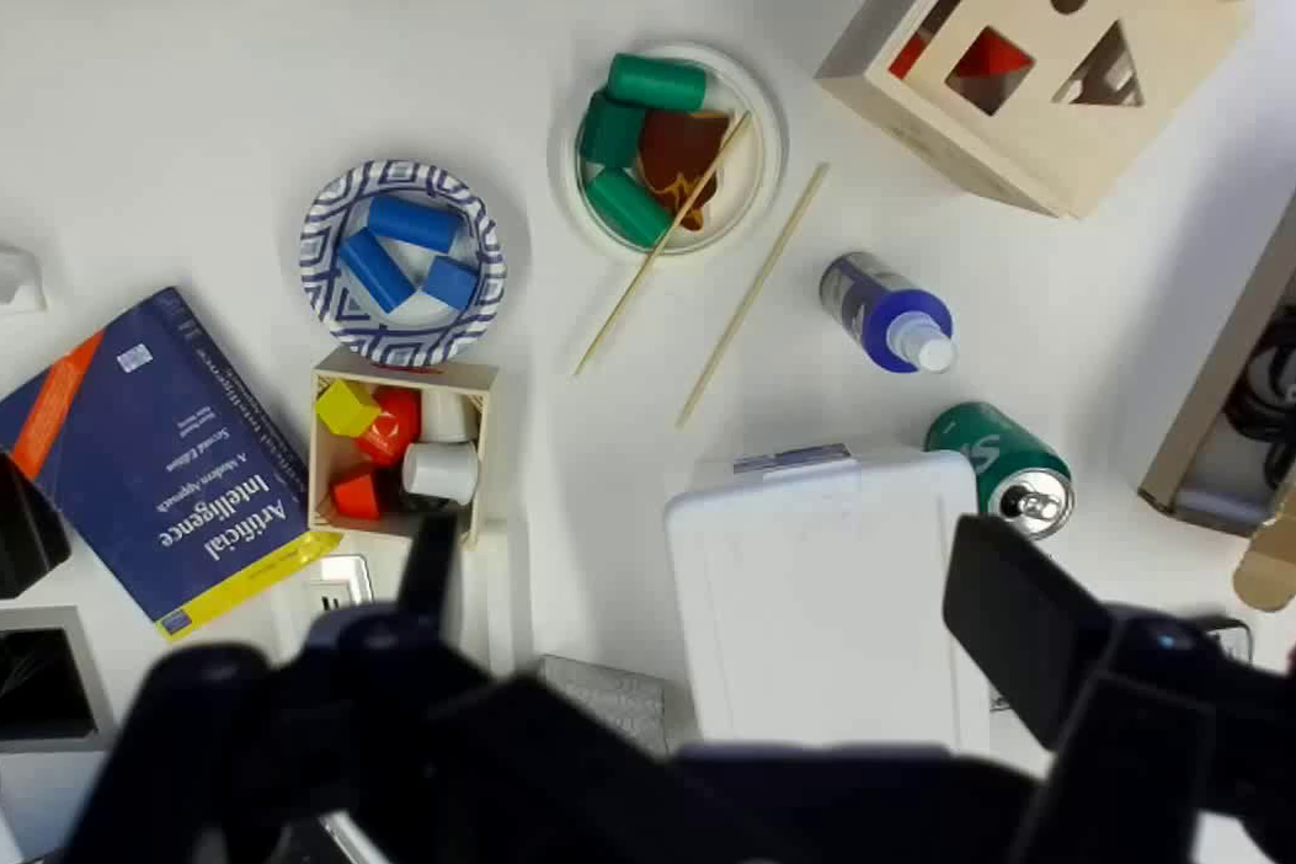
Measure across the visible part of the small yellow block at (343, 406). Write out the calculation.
True size ≈ 4.4 cm
Endpoints: (324, 388), (367, 428)
Apparent size = sqrt((367 - 324)^2 + (428 - 388)^2) = 59 px
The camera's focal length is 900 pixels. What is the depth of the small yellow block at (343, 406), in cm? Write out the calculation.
Distance from the camera = focal length * true size / apparent size = 900 * 4.4 / 59 = 67.1 cm
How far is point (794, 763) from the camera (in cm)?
9.5
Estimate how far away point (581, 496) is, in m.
0.753
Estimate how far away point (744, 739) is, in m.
0.665
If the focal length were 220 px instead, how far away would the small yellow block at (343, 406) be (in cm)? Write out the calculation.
Distance from the camera = focal length * true size / apparent size = 220 * 4.4 / 59 = 16.4 cm
